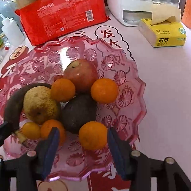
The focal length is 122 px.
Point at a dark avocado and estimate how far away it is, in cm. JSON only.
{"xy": [78, 113], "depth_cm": 18.2}
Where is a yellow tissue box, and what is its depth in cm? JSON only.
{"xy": [162, 35], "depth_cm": 24.5}
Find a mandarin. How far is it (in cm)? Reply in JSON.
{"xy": [93, 135], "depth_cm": 14.9}
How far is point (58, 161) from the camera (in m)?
0.158
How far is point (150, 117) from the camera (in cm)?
21.2
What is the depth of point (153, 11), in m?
0.227
